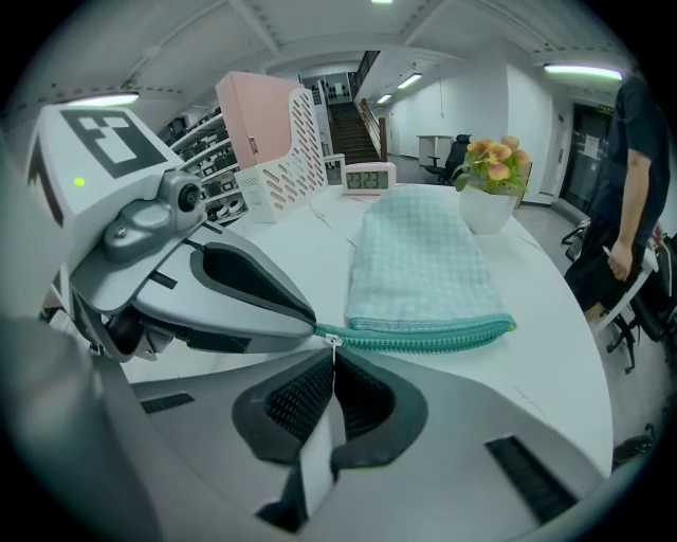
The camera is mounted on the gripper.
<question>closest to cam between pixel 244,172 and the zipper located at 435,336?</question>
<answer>It's the zipper located at 435,336.</answer>
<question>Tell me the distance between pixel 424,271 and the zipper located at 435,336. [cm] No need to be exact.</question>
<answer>Close to 6 centimetres.</answer>
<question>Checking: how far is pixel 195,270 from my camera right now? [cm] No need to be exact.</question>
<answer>Around 7 centimetres.</answer>
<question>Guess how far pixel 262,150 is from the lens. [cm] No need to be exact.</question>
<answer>Somewhere near 26 centimetres.</answer>
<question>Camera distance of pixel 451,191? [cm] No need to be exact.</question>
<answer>I'd say 36 centimetres.</answer>
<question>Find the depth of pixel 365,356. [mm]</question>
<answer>That's 93 millimetres.</answer>
